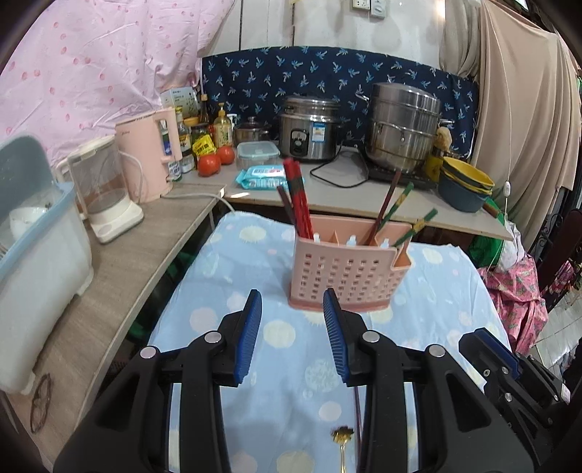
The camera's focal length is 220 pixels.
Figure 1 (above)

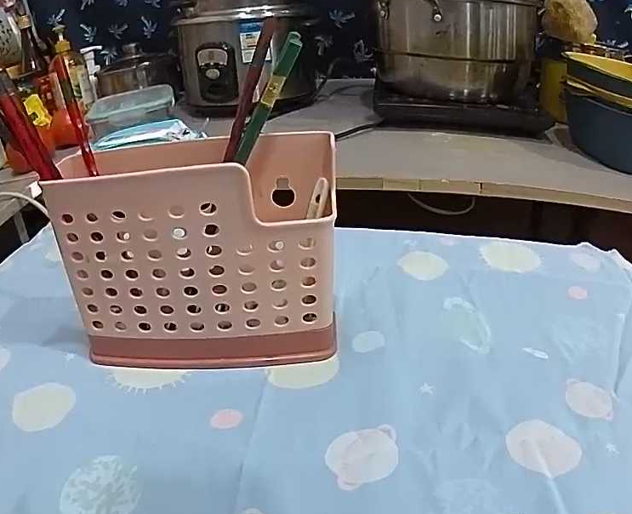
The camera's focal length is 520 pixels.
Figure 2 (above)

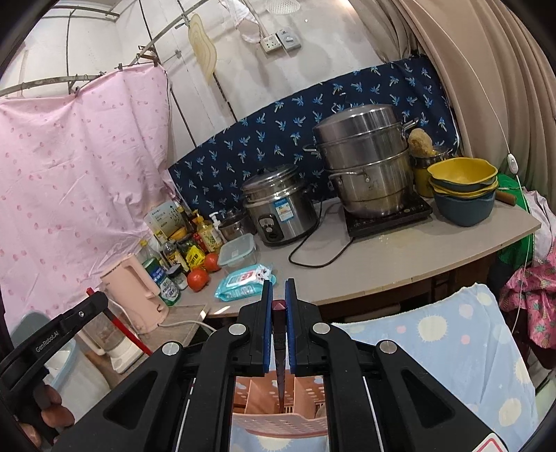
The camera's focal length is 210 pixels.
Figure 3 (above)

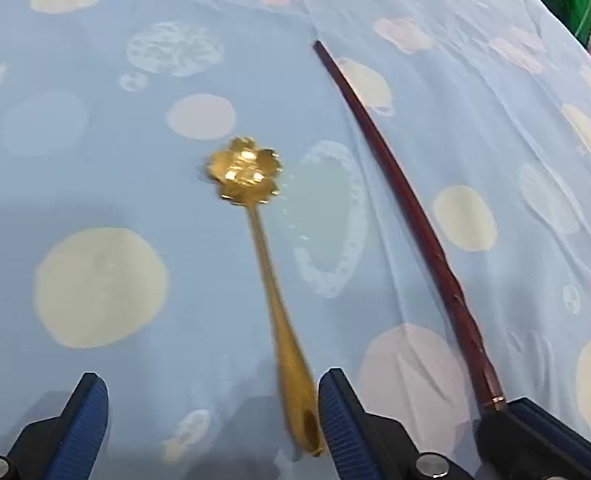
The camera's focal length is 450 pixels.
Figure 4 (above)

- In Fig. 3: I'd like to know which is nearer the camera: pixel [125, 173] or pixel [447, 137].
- That's pixel [447, 137].
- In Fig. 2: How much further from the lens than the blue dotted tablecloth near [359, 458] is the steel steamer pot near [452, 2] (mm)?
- Something like 400 mm.
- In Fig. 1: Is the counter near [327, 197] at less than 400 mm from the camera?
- no
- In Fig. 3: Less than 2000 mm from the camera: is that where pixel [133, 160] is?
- yes
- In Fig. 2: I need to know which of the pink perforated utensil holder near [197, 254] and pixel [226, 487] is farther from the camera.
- The pink perforated utensil holder near [197, 254] lies farther out.
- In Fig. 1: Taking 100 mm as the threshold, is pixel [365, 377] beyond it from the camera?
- no
